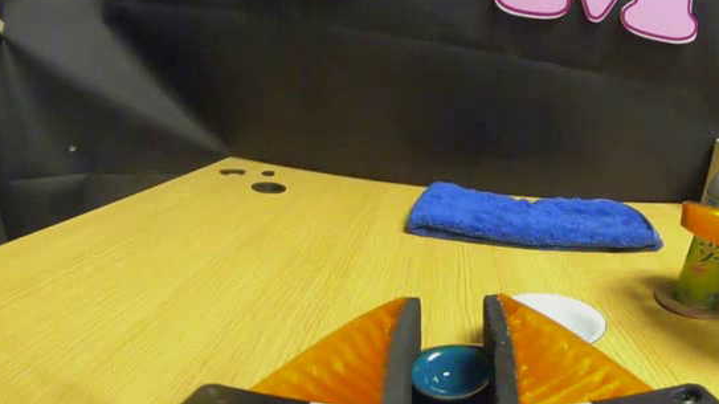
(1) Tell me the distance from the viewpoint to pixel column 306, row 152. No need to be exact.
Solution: 76 centimetres
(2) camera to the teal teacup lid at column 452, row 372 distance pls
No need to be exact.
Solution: 12 centimetres
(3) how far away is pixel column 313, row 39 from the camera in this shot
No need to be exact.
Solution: 64 centimetres
